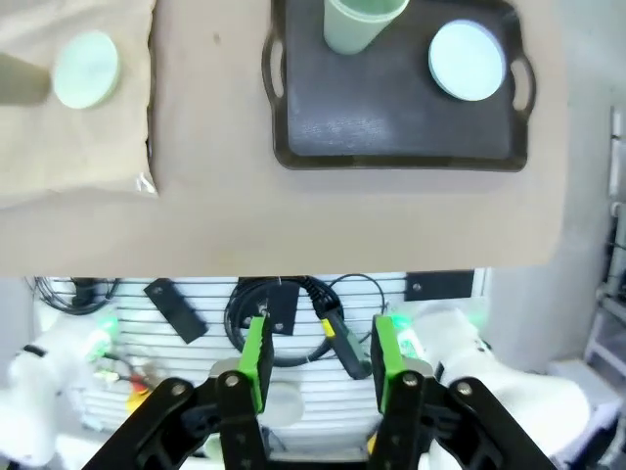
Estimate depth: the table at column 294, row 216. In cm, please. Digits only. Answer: 51.3
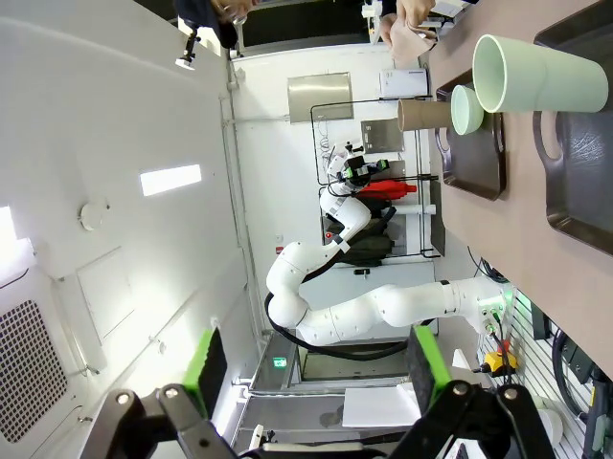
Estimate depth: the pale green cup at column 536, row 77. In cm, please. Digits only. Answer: 26.9
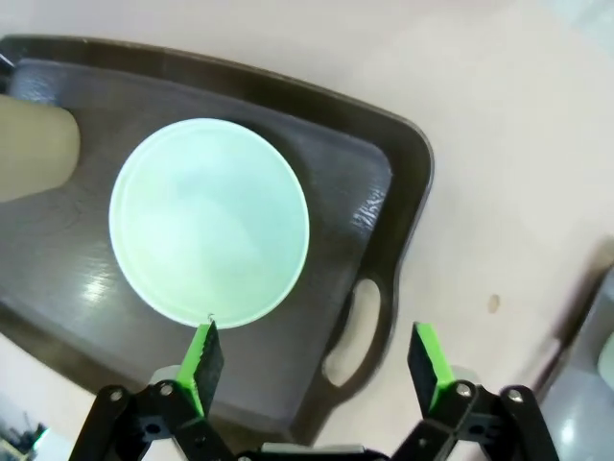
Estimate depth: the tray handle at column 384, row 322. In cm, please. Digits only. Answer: 21.2
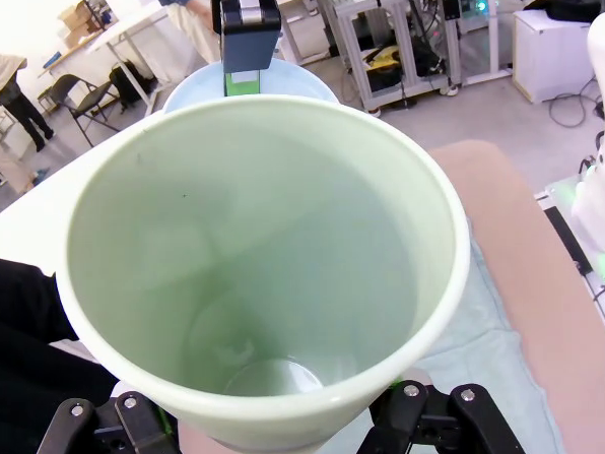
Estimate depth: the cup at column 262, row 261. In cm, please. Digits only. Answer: 15.5
